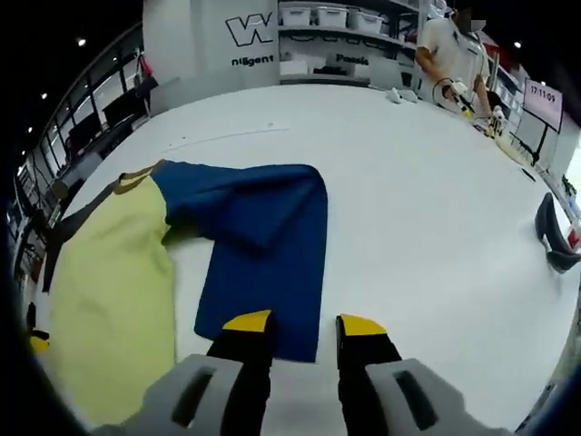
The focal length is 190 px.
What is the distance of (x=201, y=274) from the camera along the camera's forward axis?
0.462 ft

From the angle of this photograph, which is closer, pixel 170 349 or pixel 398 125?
pixel 170 349

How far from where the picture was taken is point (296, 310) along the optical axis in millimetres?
122

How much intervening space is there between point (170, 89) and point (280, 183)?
111.3 cm

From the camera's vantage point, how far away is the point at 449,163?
26.1 centimetres

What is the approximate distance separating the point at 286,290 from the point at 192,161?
0.861 feet

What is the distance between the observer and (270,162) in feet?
0.795

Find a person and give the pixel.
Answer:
(448, 51)

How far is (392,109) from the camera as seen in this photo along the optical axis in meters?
0.464

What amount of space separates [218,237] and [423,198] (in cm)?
23.0

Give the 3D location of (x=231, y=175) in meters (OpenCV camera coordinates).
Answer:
(-0.074, -0.056, 0.190)

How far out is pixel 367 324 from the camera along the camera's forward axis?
88 mm

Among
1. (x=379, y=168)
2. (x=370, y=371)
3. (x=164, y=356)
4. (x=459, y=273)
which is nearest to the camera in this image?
(x=370, y=371)

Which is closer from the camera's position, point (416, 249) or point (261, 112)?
point (416, 249)

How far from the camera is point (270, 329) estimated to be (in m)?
0.093

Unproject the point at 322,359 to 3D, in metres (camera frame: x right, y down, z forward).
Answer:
(0.014, 0.085, 0.102)

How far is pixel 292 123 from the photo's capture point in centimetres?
33.9

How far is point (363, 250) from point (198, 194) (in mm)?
161
